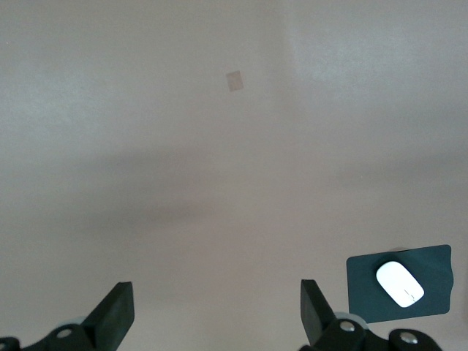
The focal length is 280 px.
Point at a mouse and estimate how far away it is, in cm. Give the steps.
Position in the image: (395, 279)
Endpoints: (382, 264), (415, 302)
Span in the image = sqrt((415 - 382)^2 + (302 - 264)^2) = 50 px
Physical span ≈ 10.3 cm
Distance = focal length * physical span / span in the image = 280 * 10.3 / 50 = 57.7 cm
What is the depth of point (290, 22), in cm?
44.9
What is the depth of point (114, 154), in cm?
50.0
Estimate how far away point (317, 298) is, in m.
0.126
